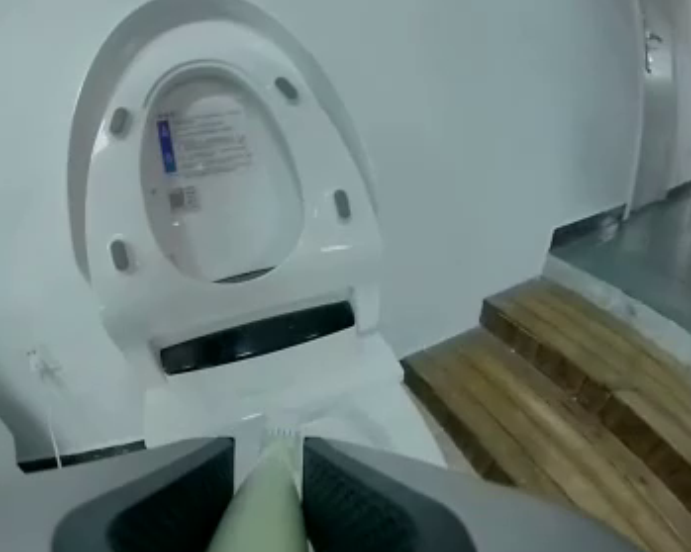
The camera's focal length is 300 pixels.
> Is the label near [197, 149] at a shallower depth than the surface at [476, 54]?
yep
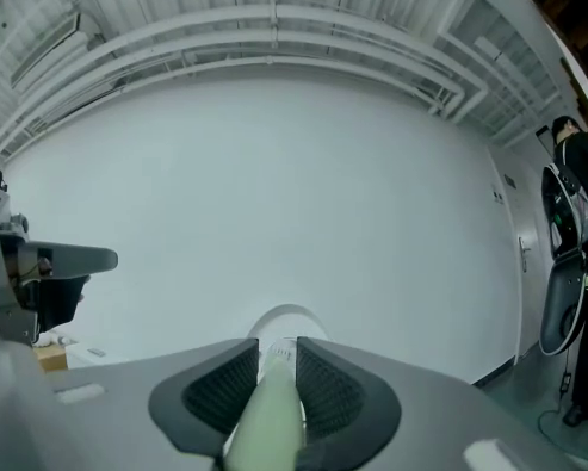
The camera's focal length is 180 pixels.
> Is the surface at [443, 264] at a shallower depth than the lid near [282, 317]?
nope
